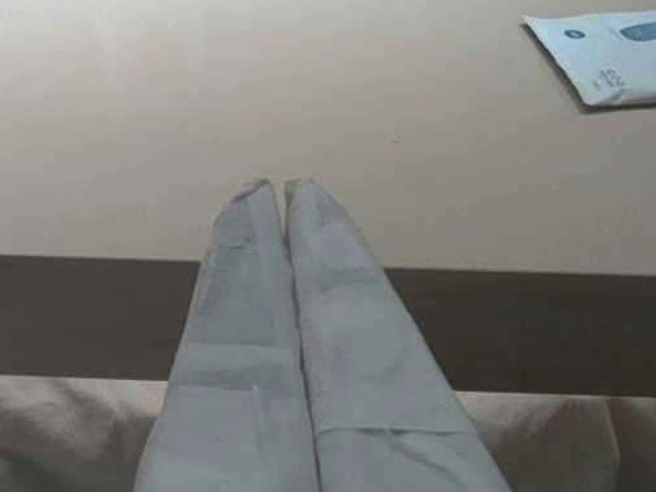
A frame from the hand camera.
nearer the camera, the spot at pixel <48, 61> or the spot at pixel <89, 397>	the spot at pixel <48, 61>
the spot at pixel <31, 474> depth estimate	70.3cm
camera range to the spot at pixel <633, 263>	40.2cm
